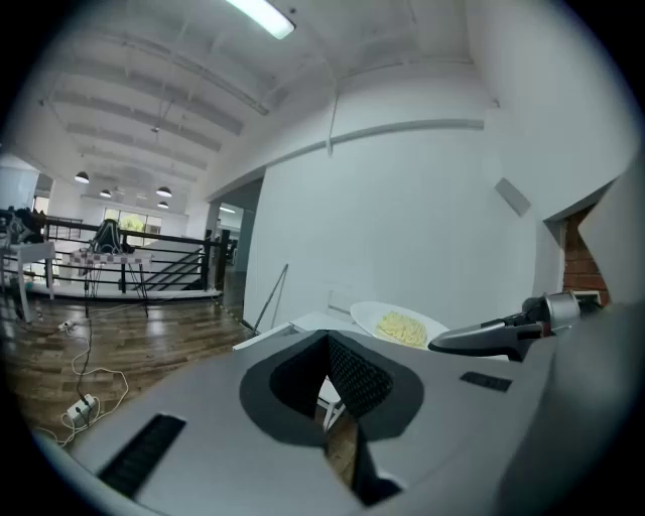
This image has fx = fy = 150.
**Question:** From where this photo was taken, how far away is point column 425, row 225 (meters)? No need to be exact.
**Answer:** 0.80 m

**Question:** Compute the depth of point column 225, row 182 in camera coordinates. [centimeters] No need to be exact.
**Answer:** 253 cm

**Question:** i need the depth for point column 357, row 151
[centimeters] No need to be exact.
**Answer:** 108 cm

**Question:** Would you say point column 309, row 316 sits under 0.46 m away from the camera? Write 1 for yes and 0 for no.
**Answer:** 0

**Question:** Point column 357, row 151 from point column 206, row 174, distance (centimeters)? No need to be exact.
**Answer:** 518 cm

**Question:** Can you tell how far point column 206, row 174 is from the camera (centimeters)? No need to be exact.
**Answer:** 380 cm

